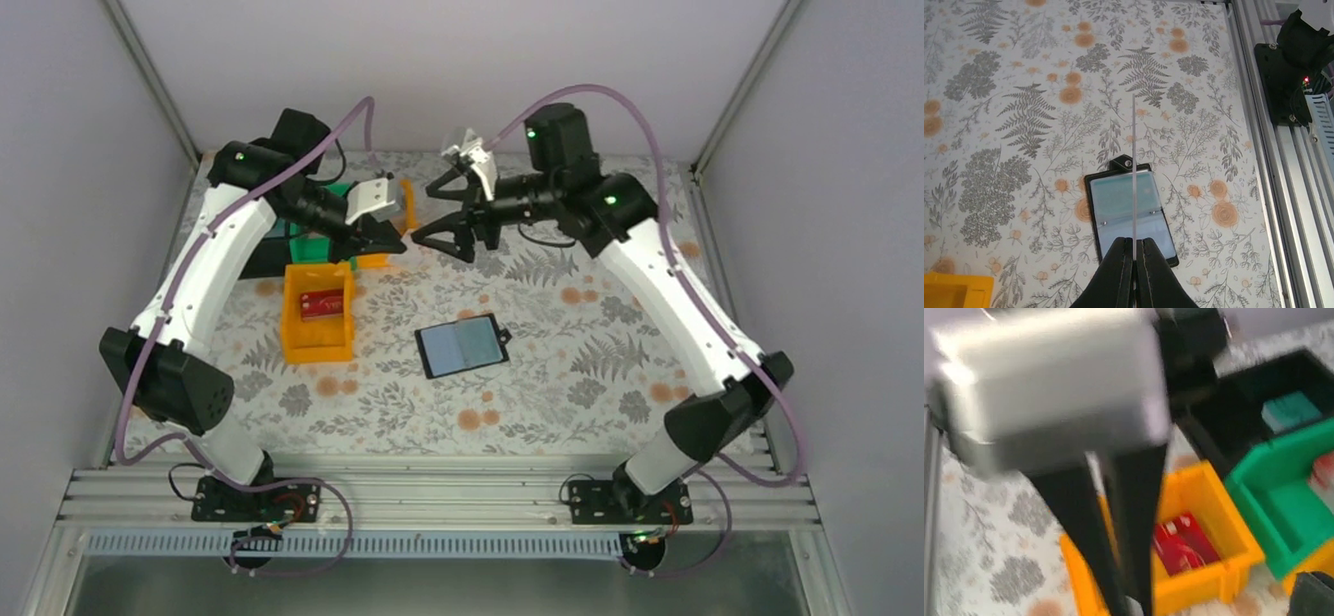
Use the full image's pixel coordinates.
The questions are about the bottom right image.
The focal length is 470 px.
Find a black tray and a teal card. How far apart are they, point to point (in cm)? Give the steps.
Black tray: pixel (1227, 430), depth: about 61.8 cm
Teal card: pixel (1288, 411), depth: about 59.9 cm
Offset in the image plane: about 7.7 cm
Depth offset = 61.8 - 59.9 = 1.9 cm
Straight-line distance = sqrt(offset in the image plane^2 + depth offset^2) = sqrt(7.7^2 + 1.9^2) = 7.9 cm
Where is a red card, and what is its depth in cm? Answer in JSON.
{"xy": [1185, 544], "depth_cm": 49.6}
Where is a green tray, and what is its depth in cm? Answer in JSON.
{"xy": [1271, 528], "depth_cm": 46.7}
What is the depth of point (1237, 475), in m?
0.507
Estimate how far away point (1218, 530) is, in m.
0.487
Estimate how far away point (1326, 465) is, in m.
0.509
